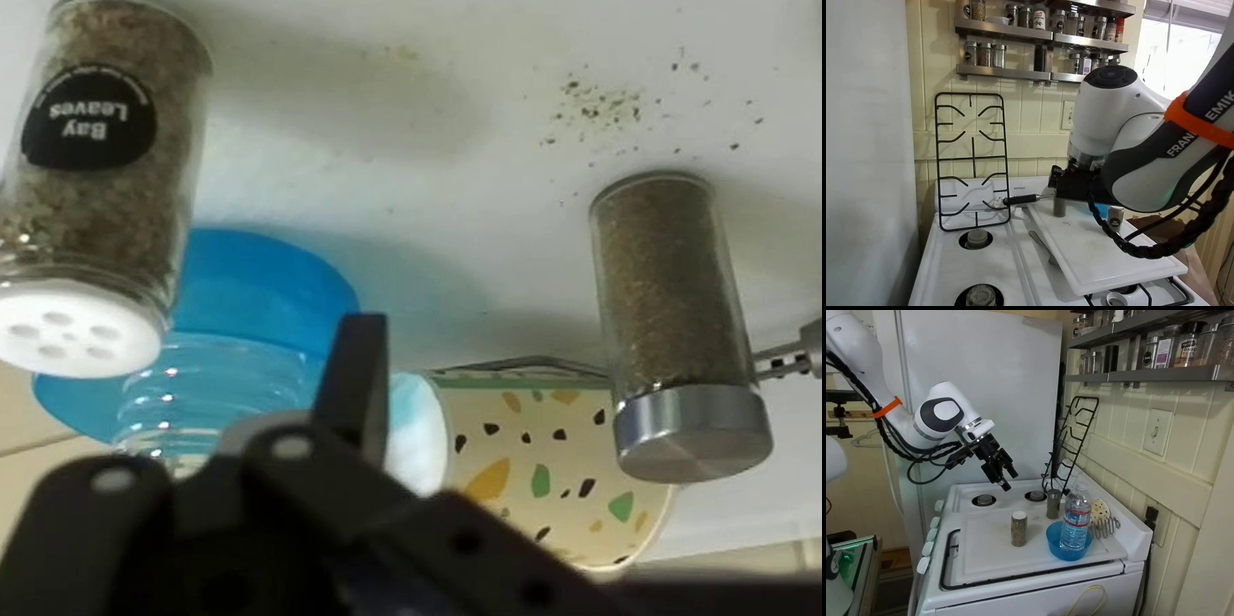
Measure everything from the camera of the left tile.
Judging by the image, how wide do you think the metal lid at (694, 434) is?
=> 4.3 centimetres
